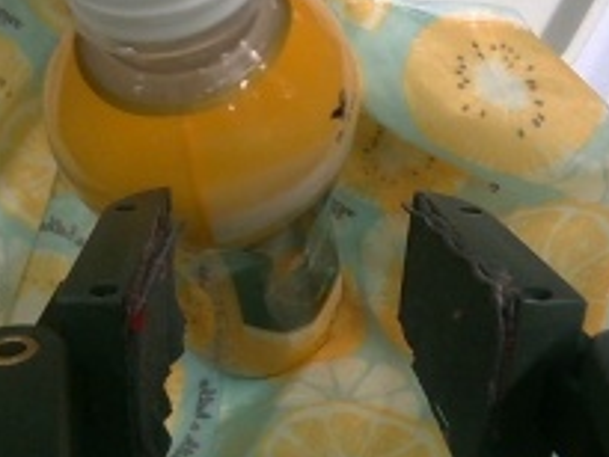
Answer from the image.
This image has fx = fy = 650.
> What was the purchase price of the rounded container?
The photo cannot show that.
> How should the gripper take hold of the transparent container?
Gently, around its sides, keeping it upright.
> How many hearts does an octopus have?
An octopus has three hearts.
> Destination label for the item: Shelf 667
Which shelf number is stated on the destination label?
The destination label states shelf 667.
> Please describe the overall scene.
A rounded bottle with a pale cap and a yellow-orange upper part stands between two dark gripper jaws. Beneath it is a light blue-green covering printed with yellow fruit slices and some lettering.
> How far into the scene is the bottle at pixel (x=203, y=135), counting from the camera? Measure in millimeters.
Roughly 104 millimeters.
